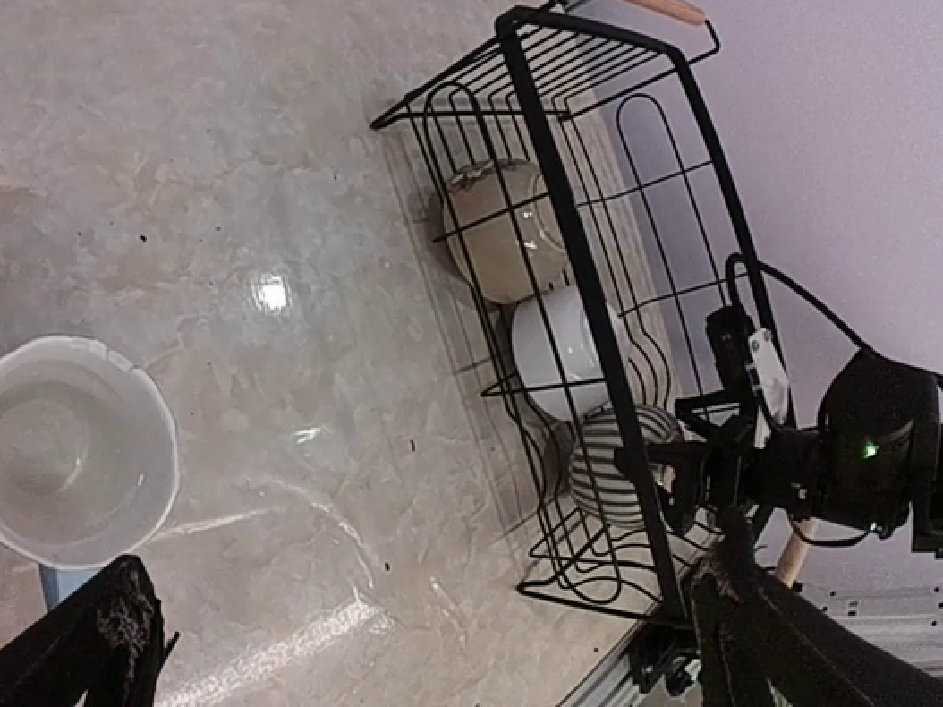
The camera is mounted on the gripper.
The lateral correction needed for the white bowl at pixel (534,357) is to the right.
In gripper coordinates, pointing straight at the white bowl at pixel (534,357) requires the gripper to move down.
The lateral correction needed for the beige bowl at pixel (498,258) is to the right.
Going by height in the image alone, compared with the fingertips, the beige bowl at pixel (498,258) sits higher.
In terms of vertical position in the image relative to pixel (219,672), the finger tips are further up.
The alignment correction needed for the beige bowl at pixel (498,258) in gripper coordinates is 5.9 cm to the right and 9.5 cm down.
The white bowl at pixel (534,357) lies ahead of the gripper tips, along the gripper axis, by 31.6 cm.
